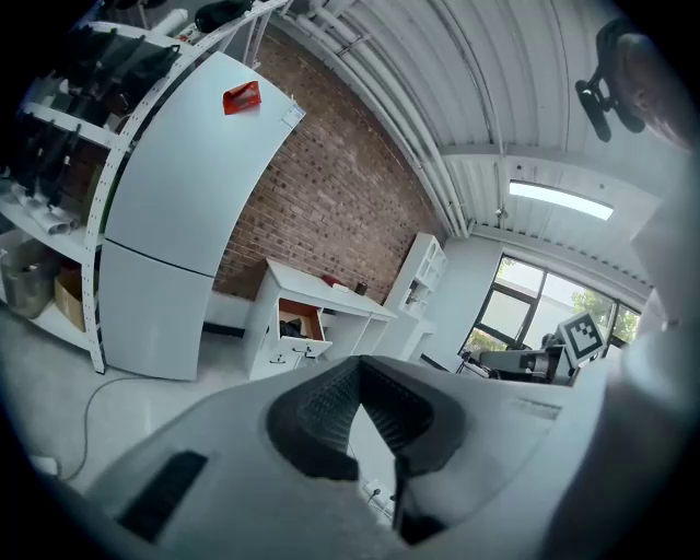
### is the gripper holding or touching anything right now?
nothing that i can see

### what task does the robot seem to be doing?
unclear, no obvious task underway

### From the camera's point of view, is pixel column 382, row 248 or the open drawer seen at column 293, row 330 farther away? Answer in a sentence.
Ranking the open drawer seen at column 293, row 330 and pixel column 382, row 248 by depth, the farther comes out as pixel column 382, row 248.

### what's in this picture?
a fisheye view from a robot gripper of a workshop-like room with a white fridge-like cabinet, loaded shelves, a brick wall, a white desk and windows.

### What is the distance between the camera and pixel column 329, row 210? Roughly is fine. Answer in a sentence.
Relative to the camera, pixel column 329, row 210 sits at a depth of 1.5 m.

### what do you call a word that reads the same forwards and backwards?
it's called a palindrome.

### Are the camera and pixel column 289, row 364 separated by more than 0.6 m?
yes

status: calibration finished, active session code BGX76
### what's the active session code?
BGX76

